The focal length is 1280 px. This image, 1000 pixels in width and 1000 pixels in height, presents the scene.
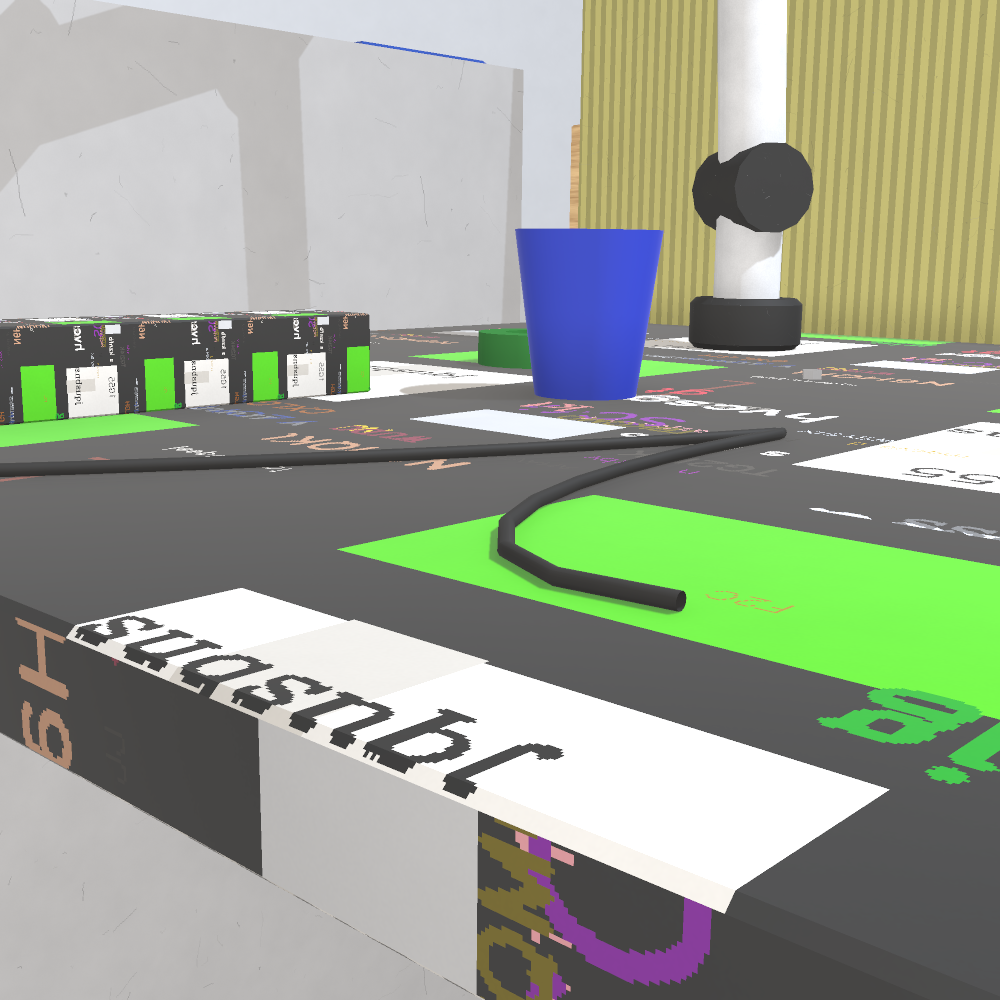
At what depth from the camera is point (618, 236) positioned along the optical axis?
1.839 ft

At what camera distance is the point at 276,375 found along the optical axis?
567 mm

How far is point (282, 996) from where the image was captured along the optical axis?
3.927 ft

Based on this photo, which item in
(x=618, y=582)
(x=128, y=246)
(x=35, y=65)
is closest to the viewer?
(x=618, y=582)

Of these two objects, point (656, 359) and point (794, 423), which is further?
point (656, 359)

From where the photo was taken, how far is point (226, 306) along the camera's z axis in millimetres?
1043

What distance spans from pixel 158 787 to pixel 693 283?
0.994 metres

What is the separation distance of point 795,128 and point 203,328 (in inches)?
26.98

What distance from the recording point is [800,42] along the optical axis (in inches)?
41.30

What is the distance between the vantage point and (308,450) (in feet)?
1.420

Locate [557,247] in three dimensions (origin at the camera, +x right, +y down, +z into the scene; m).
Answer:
(0.025, -0.112, 0.564)

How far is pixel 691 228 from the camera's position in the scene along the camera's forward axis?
114.5 centimetres

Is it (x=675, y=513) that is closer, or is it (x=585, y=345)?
(x=675, y=513)

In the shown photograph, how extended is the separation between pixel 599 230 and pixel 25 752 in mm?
652

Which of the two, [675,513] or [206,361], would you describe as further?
[206,361]

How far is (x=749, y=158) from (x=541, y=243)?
1.097 feet

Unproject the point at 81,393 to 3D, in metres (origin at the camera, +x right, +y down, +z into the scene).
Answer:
(-0.165, -0.042, 0.503)

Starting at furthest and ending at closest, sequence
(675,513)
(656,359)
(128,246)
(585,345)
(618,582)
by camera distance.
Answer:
(128,246) → (656,359) → (585,345) → (675,513) → (618,582)

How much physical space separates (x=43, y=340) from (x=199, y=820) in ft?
1.073

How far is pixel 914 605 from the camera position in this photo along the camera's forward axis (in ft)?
0.827

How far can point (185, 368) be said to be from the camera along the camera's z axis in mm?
534

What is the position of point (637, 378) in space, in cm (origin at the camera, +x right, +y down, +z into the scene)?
(6.4, -5.7, 59.6)

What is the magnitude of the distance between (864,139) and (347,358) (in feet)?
1.984
